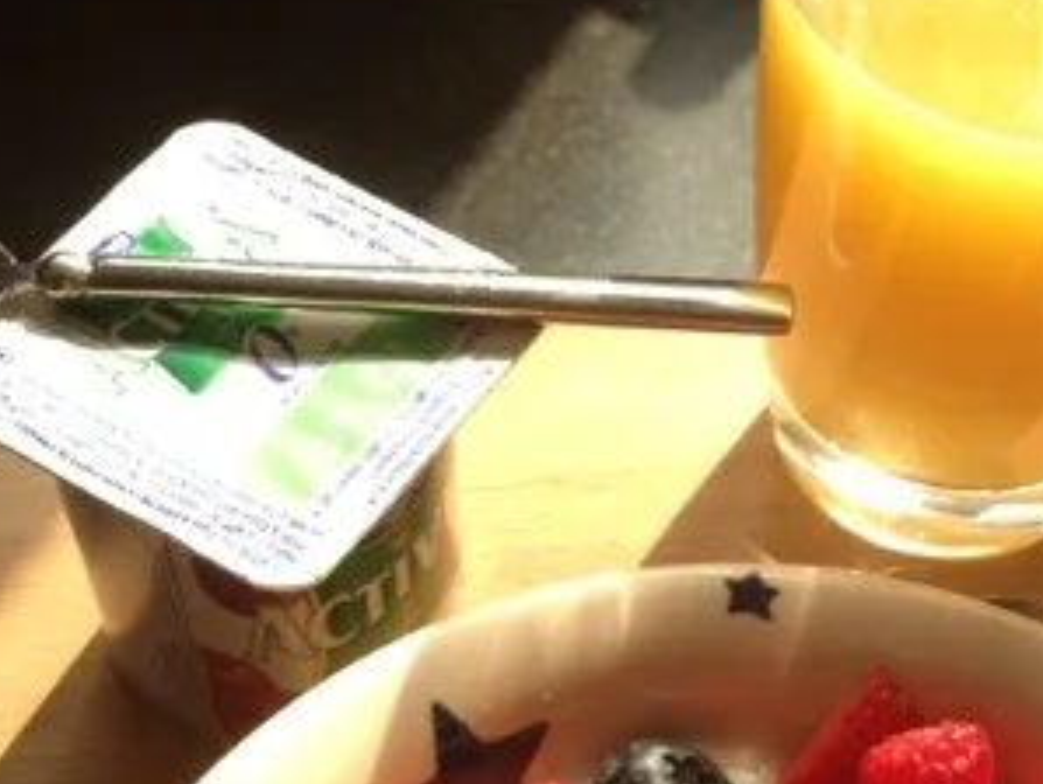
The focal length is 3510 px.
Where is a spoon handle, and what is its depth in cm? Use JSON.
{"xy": [418, 288], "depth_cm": 40.0}
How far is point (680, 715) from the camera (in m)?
0.408
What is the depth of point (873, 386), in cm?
43.0
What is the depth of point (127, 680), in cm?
43.1
